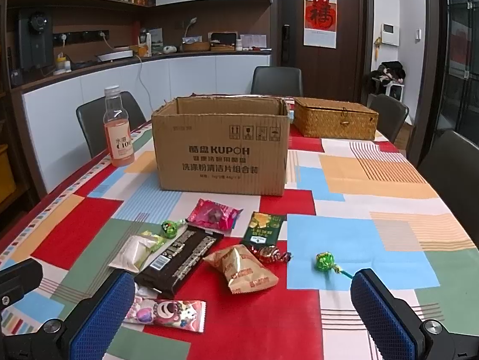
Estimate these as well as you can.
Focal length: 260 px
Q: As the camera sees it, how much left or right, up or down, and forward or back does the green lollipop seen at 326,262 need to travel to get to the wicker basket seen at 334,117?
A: right by 169 millimeters; up by 308 millimeters; forward by 420 millimeters
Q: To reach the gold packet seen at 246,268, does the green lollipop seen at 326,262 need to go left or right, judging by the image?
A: left
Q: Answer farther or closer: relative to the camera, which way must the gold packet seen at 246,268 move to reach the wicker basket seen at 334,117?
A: farther
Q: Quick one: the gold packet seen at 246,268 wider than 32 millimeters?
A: yes
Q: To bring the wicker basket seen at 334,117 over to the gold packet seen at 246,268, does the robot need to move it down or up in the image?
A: down
